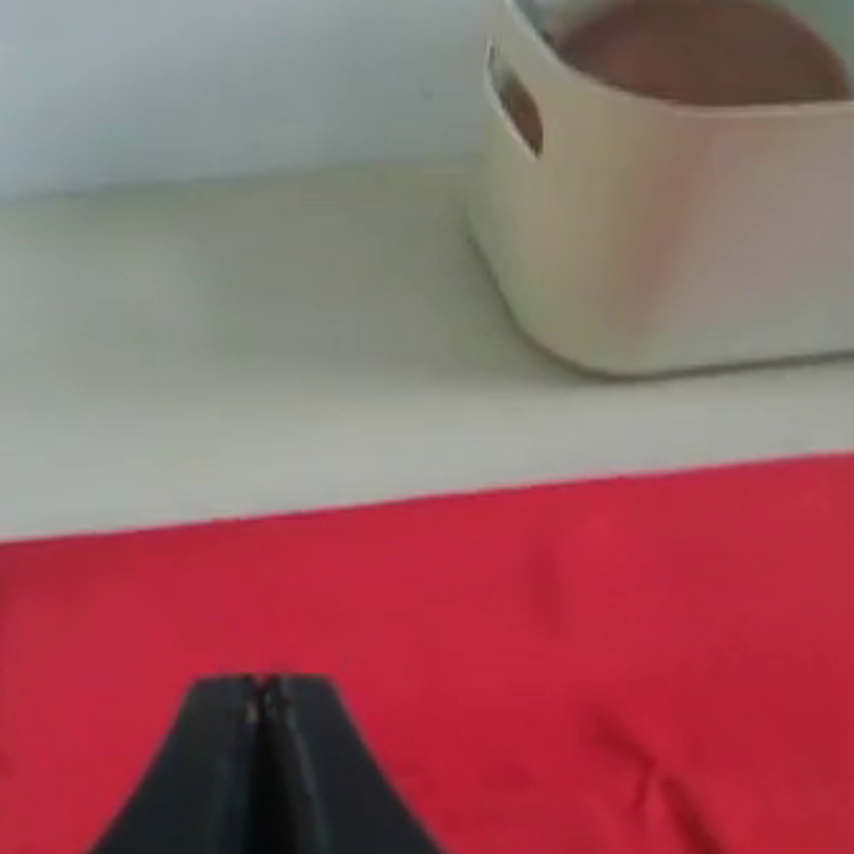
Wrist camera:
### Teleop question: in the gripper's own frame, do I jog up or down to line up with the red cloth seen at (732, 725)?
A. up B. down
B

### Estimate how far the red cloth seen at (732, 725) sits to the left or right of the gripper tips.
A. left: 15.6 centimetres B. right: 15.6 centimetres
B

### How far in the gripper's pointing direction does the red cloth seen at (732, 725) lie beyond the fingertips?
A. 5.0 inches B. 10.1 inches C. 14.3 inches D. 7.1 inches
B

